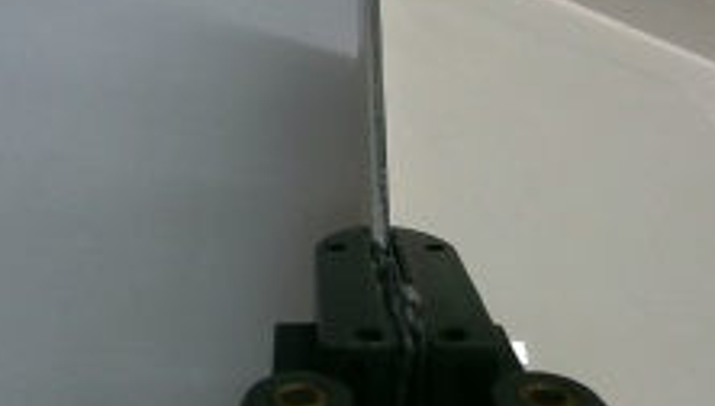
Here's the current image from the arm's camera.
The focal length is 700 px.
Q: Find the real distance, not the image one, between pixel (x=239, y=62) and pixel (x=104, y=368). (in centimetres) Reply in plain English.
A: It's about 8.5 cm.
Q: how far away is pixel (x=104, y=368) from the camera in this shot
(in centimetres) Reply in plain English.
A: It's 13.4 cm away.
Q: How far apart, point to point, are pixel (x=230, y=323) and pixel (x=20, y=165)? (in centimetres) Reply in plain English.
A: About 5.6 cm.
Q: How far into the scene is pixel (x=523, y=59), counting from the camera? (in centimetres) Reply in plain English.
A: The depth is 22.8 cm.
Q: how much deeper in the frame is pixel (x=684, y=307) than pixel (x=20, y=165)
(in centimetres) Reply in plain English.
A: Approximately 7.0 cm.
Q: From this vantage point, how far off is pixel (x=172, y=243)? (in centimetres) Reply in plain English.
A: Looks like 15.2 cm.
